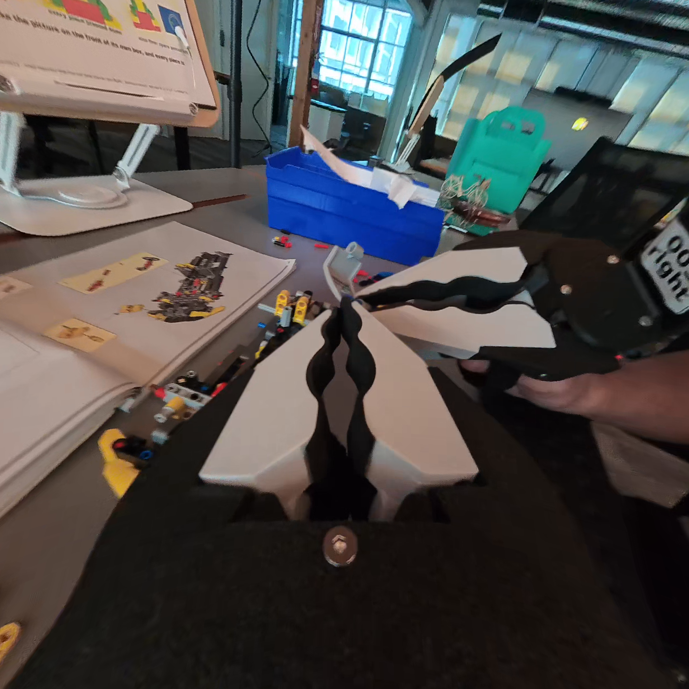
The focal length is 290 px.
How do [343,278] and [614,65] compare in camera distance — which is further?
[614,65]

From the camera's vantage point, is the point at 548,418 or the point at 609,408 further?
the point at 548,418

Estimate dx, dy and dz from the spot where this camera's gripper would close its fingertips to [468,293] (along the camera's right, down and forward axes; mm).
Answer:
(74, -16, 20)

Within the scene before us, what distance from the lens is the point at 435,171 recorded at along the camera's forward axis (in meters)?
2.359

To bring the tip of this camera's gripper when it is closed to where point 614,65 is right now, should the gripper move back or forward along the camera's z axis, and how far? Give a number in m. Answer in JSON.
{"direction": "forward", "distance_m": 4.482}

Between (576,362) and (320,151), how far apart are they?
1.228ft

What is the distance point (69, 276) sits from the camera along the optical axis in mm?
276

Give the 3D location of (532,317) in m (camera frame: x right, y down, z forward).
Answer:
(0.099, -0.014, 0.152)

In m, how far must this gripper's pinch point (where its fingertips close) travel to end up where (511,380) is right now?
0.103

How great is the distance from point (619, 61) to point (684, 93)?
1.134 metres

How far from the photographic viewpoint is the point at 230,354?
24.0 cm

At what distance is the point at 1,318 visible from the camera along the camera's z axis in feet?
0.677

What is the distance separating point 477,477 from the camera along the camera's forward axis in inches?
2.55

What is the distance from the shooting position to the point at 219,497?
60 millimetres

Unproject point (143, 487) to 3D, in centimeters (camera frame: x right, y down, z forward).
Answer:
(-4.3, 3.1, 6.2)

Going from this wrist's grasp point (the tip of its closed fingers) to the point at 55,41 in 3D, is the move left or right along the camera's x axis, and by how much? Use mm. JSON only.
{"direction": "left", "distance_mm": 271}

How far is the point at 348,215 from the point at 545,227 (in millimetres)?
1094

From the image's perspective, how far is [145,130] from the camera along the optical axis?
39.6cm

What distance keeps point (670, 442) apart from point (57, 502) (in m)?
0.501

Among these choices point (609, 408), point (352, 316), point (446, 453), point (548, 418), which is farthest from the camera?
point (548, 418)

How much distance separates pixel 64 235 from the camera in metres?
0.332

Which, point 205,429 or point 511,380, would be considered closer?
point 205,429

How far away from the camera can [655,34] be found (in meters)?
3.944

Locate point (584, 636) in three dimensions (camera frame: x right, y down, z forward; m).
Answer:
(0.034, 0.041, 0.041)

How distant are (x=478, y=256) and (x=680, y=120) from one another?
790.1cm

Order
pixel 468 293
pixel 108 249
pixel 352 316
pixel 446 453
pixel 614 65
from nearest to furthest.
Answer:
pixel 446 453 → pixel 352 316 → pixel 468 293 → pixel 108 249 → pixel 614 65

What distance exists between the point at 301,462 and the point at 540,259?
17.8 cm
